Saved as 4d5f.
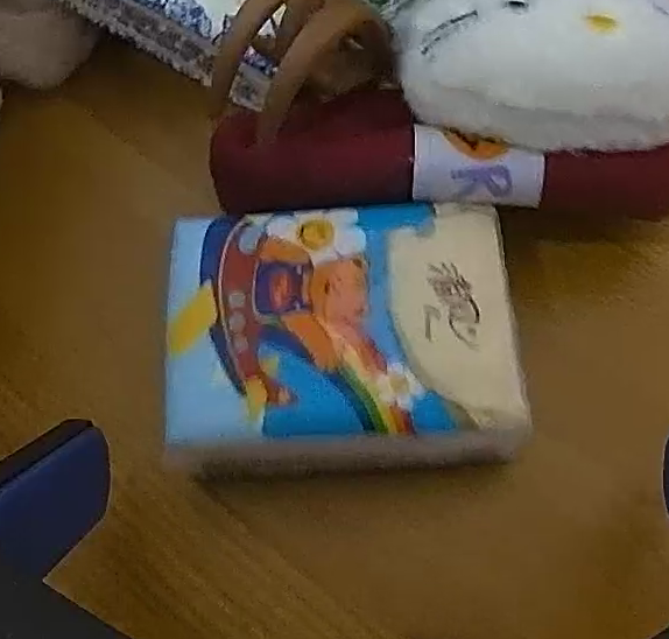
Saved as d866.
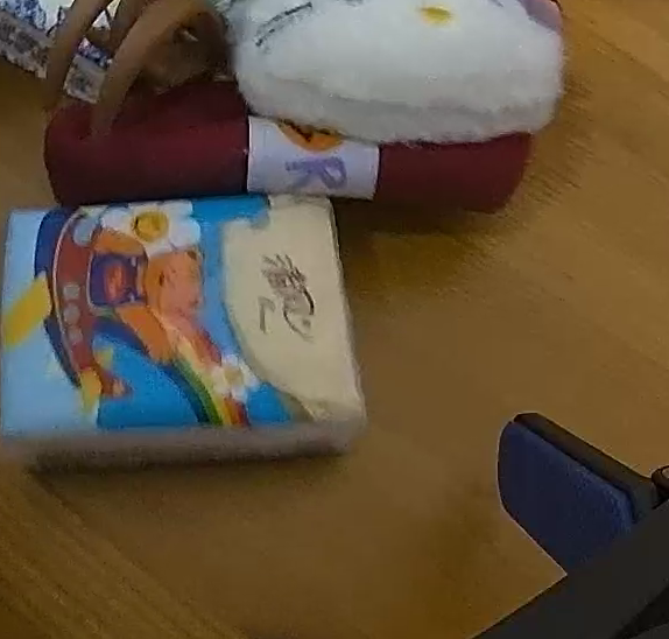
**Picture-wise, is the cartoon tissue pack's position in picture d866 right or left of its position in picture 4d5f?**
left

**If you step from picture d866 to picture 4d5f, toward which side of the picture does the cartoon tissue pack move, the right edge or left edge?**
right edge

